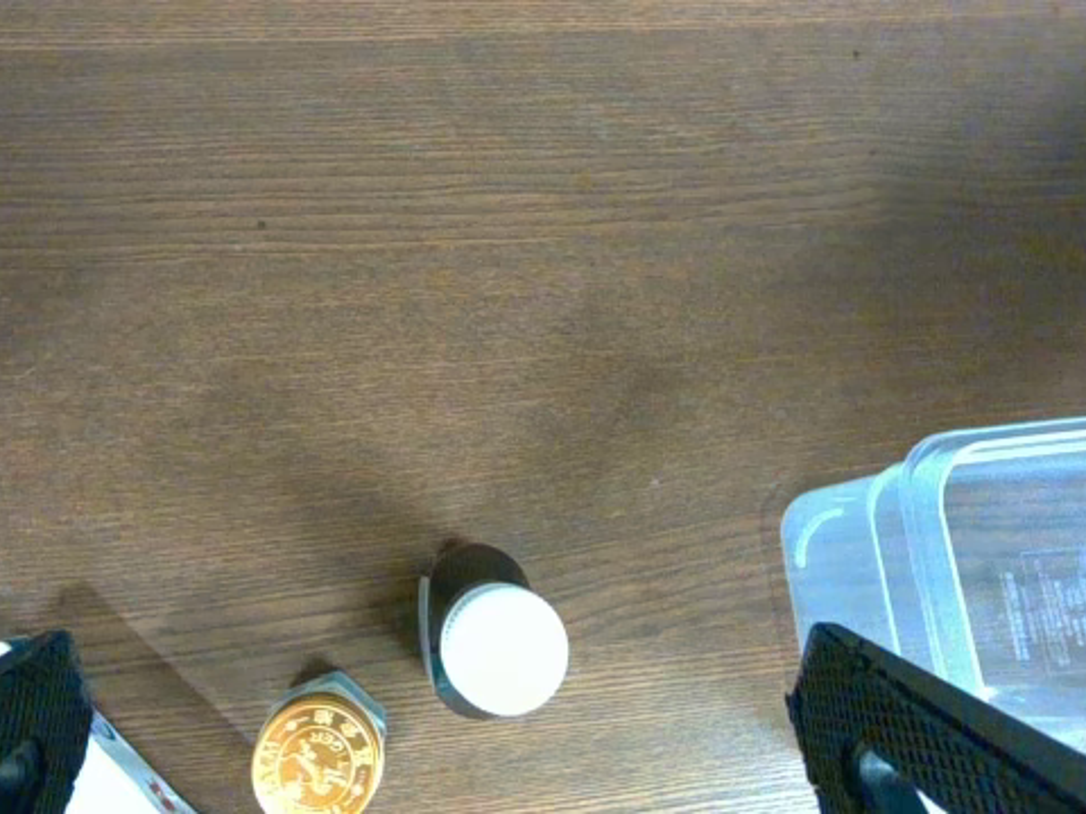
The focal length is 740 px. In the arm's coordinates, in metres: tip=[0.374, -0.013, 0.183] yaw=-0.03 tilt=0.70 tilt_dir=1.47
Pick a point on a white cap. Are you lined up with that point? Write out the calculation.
White cap: at (503, 631)
Spot straight below the gripper: (412, 616)
Error right in the picture: about 0.020 m
Error up in the picture: about 0.000 m
Picture right, in the arm's axes = (cos(yaw), sin(yaw)) = (cos(-0.03), sin(-0.03)) = (1.000, -0.030)
Picture up, in the arm's axes = (-sin(yaw), cos(yaw)) = (0.030, 1.000)
Move = error right * picture right + error up * picture up = 0.020 * (1.000, -0.030) + 0.000 * (0.030, 1.000) = (0.020, -0.001) m
Goal = tip + move = (0.374, -0.013) + (0.020, -0.001) = (0.394, -0.014) m
Distance to move = sqrt(0.020^2 + (-0.001)^2) = 0.02002 m
Lined up (within 0.02 m)? 0.02002 >= 0.02, so no
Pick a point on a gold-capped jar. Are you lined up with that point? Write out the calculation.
Gold-capped jar: at (317, 767)
Spot straight below the gripper: (412, 616)
Error right in the picture: about -0.029 m
Error up in the picture: about -0.043 m
Picture right, in the arm's axes = (cos(yaw), sin(yaw)) = (cos(-0.03), sin(-0.03)) = (1.000, -0.030)
Picture up, in the arm's axes = (-sin(yaw), cos(yaw)) = (0.030, 1.000)
Move = error right * picture right + error up * picture up = -0.029 * (1.000, -0.030) + (-0.043) * (0.030, 1.000) = (-0.030, -0.042) m
Goal = tip + move = (0.374, -0.013) + (-0.030, -0.042) = (0.344, -0.055) m
Distance to move = sqrt((-0.030)^2 + (-0.042)^2) = 0.052 m
Lined up (within 0.02 m)? 0.052 >= 0.02, so no
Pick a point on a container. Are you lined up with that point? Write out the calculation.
Container: at (980, 555)
Spot straight below the gripper: (412, 616)
Error right in the picture: about 0.237 m
Error up in the picture: about 0.024 m
Picture right, in the arm's axes = (cos(yaw), sin(yaw)) = (cos(-0.03), sin(-0.03)) = (1.000, -0.030)
Picture up, in the arm's axes = (-sin(yaw), cos(yaw)) = (0.030, 1.000)
Move = error right * picture right + error up * picture up = 0.237 * (1.000, -0.030) + 0.024 * (0.030, 1.000) = (0.238, 0.017) m
Goal = tip + move = (0.374, -0.013) + (0.238, 0.017) = (0.612, 0.004) m
Distance to move = sqrt(0.238^2 + 0.017^2) = 0.239 m
Lined up (within 0.02 m)? 0.239 >= 0.02, so no
